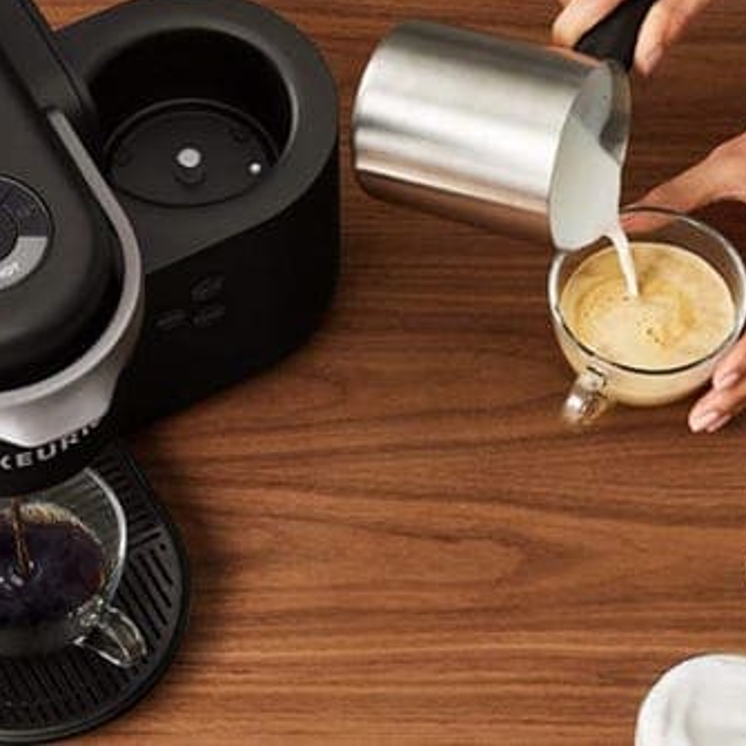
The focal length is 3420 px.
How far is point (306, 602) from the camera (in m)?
1.420
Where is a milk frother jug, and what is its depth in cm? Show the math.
Position in the image: (502, 123)
Opposite edges: (355, 145), (629, 103)
Apparent size = sqrt((629 - 355)**2 + (145 - 103)**2) = 277 px
Physical size ~ 11.1 cm
Distance = focal length * physical size / apparent size = 3420 * 11.1 / 277 = 137.0 cm
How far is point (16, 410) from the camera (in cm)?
124.9
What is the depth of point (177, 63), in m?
1.453
